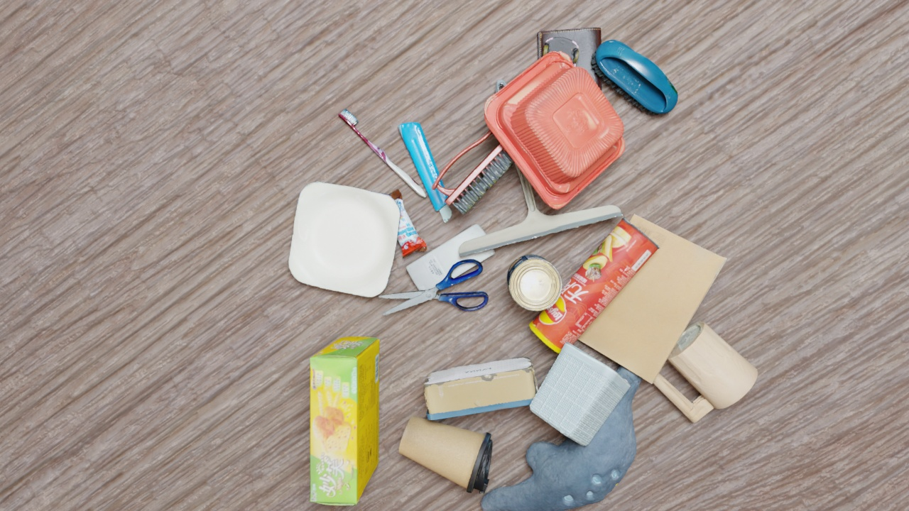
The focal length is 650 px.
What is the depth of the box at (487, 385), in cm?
98.6
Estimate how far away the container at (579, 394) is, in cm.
93.2
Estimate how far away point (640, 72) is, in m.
0.917
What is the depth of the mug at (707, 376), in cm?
97.1
